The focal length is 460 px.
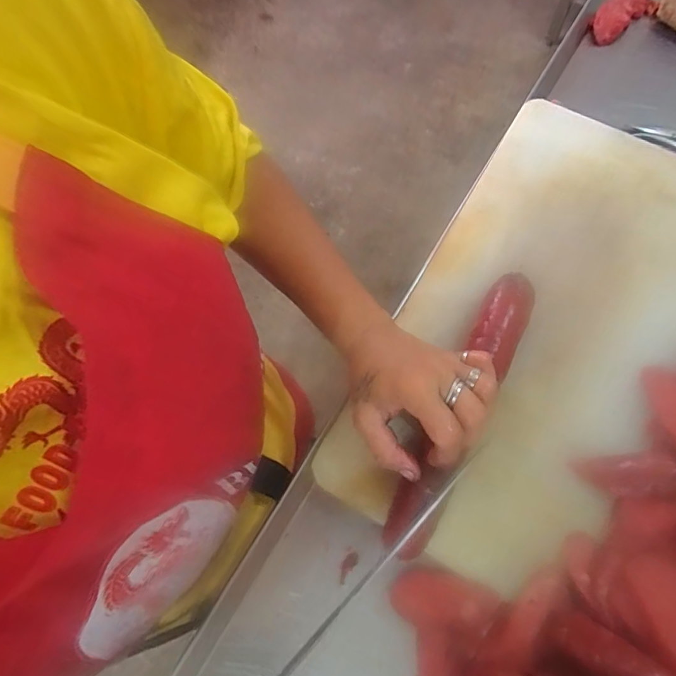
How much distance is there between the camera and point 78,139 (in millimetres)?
187

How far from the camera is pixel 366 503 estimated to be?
35.3 centimetres

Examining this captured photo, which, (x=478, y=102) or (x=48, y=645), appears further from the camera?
(x=478, y=102)

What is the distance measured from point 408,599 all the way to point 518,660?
0.265 feet

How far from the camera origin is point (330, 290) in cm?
35.7

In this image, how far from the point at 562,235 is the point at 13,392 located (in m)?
0.423

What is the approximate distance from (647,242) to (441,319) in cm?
20.9

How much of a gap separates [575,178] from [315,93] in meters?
1.435

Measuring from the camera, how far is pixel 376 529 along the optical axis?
36.8cm

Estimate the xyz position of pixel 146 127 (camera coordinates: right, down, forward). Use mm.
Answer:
(-96, -107, 238)

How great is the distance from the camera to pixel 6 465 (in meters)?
0.179

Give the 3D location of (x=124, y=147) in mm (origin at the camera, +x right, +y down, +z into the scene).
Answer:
(-94, -85, 210)

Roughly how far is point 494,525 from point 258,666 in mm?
207

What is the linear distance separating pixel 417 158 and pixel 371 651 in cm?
140.9

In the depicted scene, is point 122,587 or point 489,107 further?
point 489,107

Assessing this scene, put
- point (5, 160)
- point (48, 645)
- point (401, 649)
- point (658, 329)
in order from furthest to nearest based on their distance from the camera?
point (658, 329) > point (401, 649) > point (48, 645) > point (5, 160)

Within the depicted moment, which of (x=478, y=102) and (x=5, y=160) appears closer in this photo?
(x=5, y=160)

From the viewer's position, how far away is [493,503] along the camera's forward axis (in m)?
0.346

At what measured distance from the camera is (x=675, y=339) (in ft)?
1.203

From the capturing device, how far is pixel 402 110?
59.47 inches

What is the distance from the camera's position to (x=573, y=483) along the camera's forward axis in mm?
341

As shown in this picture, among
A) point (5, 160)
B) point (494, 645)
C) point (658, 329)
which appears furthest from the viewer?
point (658, 329)

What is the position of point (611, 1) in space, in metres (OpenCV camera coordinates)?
(0.330, -0.402, 0.524)
